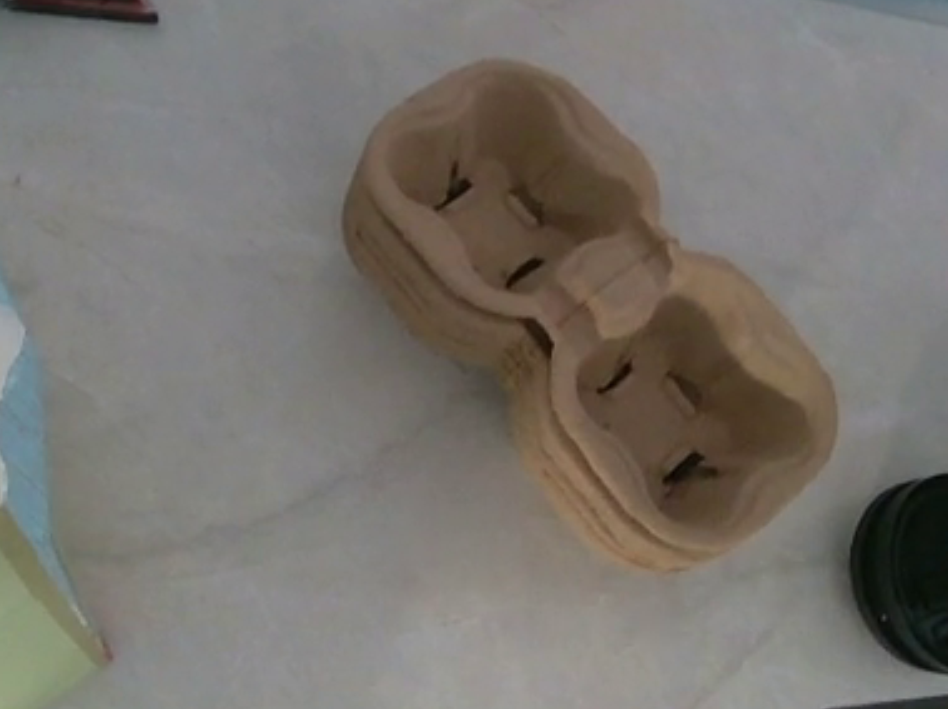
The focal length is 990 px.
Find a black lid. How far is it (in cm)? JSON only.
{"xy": [941, 569], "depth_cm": 45.7}
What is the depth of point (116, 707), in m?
0.38
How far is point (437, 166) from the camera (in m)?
0.40
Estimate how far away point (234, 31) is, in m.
0.47
